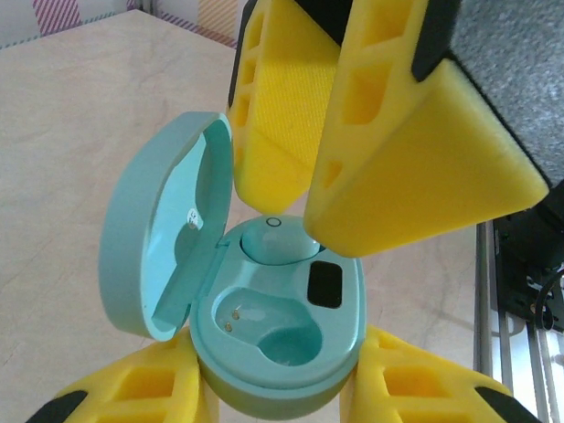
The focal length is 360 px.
<question>Find the distance between point [511, 49] and the camera.
[A] 18.1 cm
[B] 4.8 cm
[C] 9.3 cm</question>
<answer>[B]</answer>
<question>Find the distance between point [149, 120] and the camera.
[A] 47.0 cm
[B] 67.4 cm</question>
<answer>[A]</answer>
<question>Find the distance between point [287, 411] and the camera.
[A] 6.7 cm
[B] 13.5 cm
[C] 27.1 cm</question>
<answer>[A]</answer>
<question>Find the distance between point [155, 112] and the camera.
[A] 74.5 cm
[B] 114.3 cm
[C] 48.5 cm</question>
<answer>[C]</answer>
<question>Find the distance between point [9, 243] and the camera.
[A] 15.3 cm
[B] 21.6 cm
[C] 43.0 cm
[D] 30.5 cm</question>
<answer>[D]</answer>
<question>Find the distance between point [271, 282] and the camera.
[A] 15.3 cm
[B] 8.7 cm</question>
<answer>[B]</answer>
